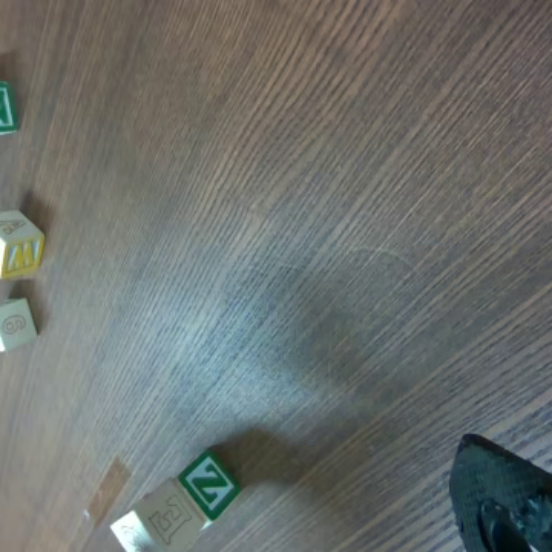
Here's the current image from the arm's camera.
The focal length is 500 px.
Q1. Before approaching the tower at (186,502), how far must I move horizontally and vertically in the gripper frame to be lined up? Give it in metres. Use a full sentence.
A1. To center the tower at (186,502) on the tool axis, the gripper moves 0.015m left and 0.144m down.

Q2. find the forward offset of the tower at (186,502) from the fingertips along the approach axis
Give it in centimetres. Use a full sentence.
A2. The fingertips would come level with the tower at (186,502) after a forward move of 11.4cm.

